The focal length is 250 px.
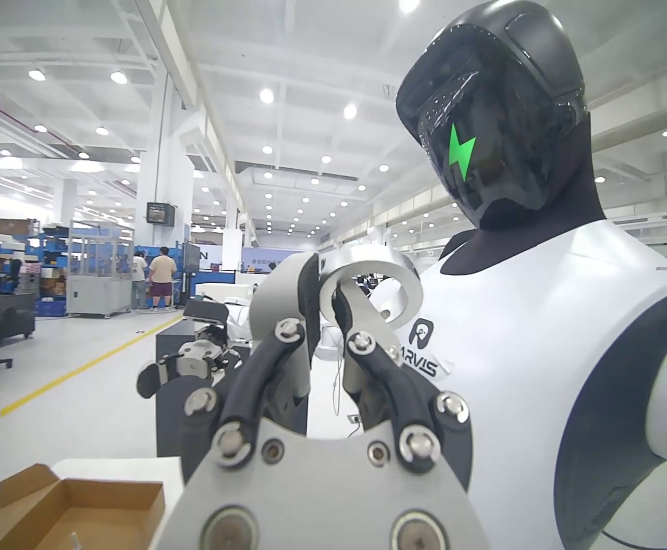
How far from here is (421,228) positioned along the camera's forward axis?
7656 mm

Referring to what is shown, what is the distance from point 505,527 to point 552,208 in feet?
0.97

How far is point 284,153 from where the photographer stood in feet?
22.68

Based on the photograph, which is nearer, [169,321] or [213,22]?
[213,22]

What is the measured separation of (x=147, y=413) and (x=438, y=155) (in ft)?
9.05

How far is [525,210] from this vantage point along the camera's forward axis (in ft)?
0.85

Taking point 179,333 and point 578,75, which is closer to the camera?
point 578,75

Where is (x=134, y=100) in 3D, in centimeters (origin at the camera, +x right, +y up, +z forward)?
(-406.2, 377.3, 494.0)

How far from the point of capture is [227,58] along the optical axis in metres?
4.35

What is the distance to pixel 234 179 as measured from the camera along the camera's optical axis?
7.92 m

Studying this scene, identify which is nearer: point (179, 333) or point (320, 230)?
point (179, 333)

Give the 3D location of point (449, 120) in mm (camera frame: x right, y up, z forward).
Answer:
(139, 176, 269)

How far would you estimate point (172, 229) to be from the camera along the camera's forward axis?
5.56 meters

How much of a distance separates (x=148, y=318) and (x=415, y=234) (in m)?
7.51

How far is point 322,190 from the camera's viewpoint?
802.7 cm

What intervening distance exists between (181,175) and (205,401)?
6.76 m

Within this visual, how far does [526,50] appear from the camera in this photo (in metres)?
0.20

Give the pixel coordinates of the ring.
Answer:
(403, 282)
